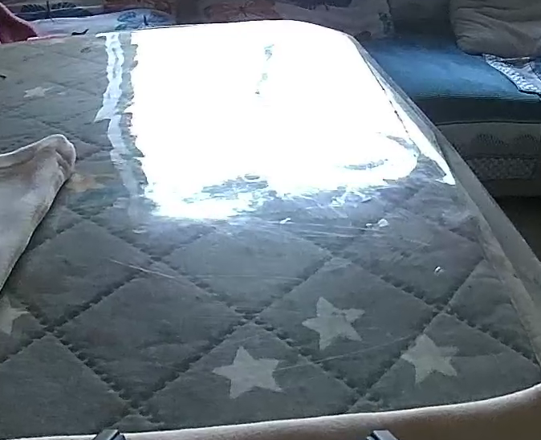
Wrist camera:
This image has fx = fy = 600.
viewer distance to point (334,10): 1790 mm.
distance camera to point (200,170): 317 mm.
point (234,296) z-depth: 230 mm.
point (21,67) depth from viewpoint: 489 mm.
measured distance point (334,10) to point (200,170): 1622 mm.
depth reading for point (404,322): 220 mm.
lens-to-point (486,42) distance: 1801 mm.
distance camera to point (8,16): 1467 mm.
